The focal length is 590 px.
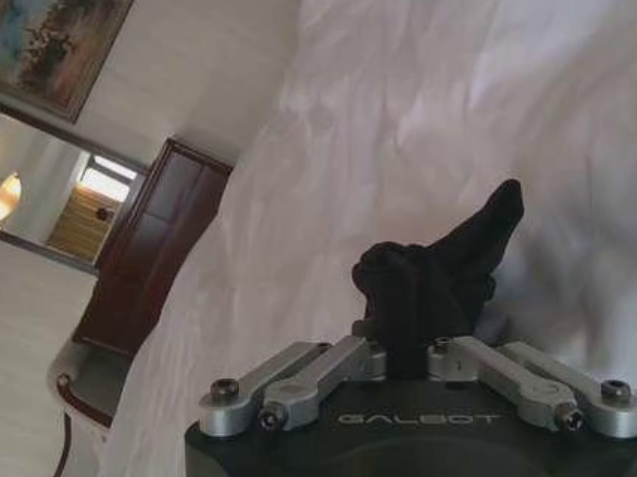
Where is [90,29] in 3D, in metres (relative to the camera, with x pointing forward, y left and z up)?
(3.304, 1.272, 1.177)

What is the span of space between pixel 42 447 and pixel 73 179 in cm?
162.3

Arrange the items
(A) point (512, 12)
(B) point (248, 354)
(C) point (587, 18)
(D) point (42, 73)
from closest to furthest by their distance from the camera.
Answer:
(C) point (587, 18) < (A) point (512, 12) < (B) point (248, 354) < (D) point (42, 73)

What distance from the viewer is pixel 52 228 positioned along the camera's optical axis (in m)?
3.450

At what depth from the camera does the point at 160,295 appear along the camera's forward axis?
3197 millimetres

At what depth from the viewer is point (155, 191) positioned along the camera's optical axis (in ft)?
10.162

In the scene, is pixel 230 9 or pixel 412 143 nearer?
pixel 412 143

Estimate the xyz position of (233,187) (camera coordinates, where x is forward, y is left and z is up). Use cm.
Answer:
(138.3, 19.6, 12.2)

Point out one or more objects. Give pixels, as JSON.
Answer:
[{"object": "black fabric", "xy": [446, 261]}]

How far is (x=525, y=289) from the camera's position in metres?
0.247

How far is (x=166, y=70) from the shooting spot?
11.220 feet

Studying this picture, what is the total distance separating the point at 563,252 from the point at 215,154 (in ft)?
11.278

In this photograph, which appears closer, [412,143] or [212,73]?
[412,143]

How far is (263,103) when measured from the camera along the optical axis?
352.8cm

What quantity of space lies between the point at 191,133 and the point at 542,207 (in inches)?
134.87

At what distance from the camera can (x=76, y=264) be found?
11.410ft

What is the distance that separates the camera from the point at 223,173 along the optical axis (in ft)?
10.248

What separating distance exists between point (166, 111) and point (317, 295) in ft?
10.579
